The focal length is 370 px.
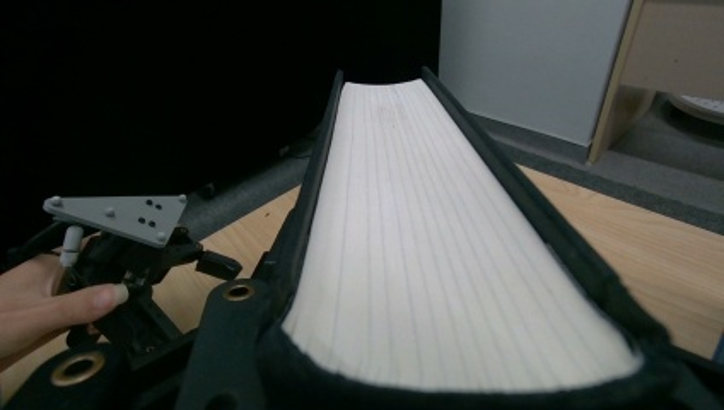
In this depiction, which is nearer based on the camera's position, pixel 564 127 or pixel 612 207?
pixel 612 207

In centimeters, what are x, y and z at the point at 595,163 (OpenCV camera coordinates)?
(92.0, -16.3, 144.8)

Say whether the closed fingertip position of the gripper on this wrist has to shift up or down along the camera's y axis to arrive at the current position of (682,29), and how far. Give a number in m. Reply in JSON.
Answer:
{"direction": "up", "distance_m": 0.519}

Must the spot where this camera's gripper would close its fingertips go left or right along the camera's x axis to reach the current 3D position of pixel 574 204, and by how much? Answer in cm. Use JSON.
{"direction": "right", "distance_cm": 24.4}

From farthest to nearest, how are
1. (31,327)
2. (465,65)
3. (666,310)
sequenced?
(465,65) → (666,310) → (31,327)

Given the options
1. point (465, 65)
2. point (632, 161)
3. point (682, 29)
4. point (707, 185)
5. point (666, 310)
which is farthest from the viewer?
point (465, 65)

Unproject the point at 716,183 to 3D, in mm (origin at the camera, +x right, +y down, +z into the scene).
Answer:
(1221, -72, 1266)

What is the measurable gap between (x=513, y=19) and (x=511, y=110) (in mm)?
357

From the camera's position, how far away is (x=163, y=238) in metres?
0.268

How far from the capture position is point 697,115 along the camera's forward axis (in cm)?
149.0

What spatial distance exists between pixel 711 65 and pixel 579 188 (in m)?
1.050

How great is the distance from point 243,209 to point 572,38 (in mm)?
1369

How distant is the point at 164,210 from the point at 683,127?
201.0 cm

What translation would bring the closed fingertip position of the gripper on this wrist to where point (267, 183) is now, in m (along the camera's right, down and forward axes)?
(-0.423, -0.099, 1.530)

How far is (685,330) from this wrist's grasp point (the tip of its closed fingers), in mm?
334

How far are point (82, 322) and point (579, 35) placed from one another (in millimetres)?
1520

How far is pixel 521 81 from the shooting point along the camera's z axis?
147.2cm

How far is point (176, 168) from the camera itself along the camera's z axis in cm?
136.3

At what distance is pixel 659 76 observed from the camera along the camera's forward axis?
1.175m

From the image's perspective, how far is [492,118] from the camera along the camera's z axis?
1.655 m

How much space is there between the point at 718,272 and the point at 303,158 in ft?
5.171

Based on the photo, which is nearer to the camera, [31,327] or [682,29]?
[31,327]

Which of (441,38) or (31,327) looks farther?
(441,38)

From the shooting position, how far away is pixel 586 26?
1.224 m

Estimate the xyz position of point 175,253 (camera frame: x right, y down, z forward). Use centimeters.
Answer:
(-16.6, 4.4, 33.1)

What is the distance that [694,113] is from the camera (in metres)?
1.502

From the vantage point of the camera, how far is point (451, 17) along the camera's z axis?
5.014 ft
